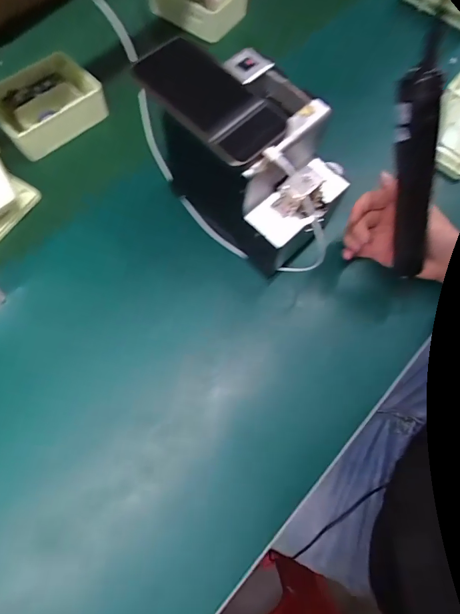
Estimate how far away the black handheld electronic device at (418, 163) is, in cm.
37.5
